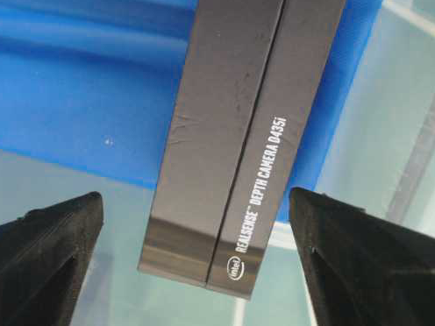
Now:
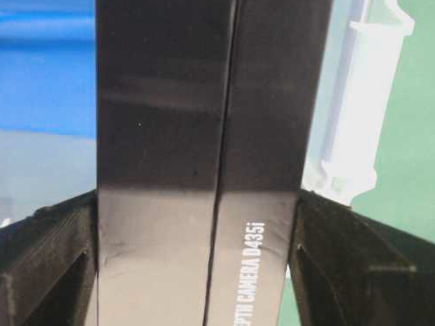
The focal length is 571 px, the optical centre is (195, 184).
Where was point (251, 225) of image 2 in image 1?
moved
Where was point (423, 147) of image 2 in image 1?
out of view
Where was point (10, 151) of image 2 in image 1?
out of view
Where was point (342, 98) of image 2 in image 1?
[416, 218]
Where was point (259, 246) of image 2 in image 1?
moved
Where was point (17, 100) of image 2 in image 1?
[7, 114]
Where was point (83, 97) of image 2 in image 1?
[85, 123]
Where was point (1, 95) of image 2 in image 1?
out of view
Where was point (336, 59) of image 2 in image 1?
[413, 147]
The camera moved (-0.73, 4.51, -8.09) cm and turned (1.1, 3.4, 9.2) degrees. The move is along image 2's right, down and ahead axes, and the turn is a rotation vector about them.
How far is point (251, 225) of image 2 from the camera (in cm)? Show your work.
In image 1: it moved, so can't triangulate
Depth by eye ≈ 14.3 cm
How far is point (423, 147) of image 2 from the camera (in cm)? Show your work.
In image 1: out of view, so can't triangulate
Depth by eye ≈ 44.9 cm
